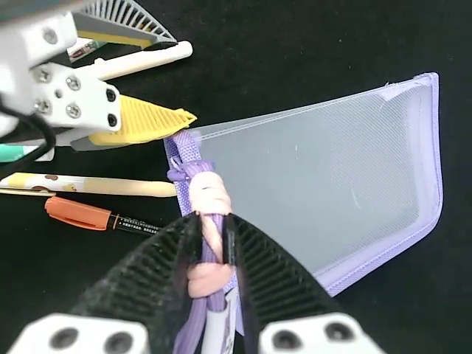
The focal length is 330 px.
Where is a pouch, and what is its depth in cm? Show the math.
Location: (317, 169)
Opposite edges: (314, 105), (356, 281)
Apparent size = √((356 - 314)² + (281 - 105)²) = 181 px
True size ≈ 14.3 cm
Depth = focal length · true size / apparent size = 330 · 14.3 / 181 = 26.1 cm
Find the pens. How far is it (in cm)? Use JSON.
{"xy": [77, 211], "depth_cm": 22.1}
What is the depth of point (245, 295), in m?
0.095
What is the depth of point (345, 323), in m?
0.078
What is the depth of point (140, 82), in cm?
24.3
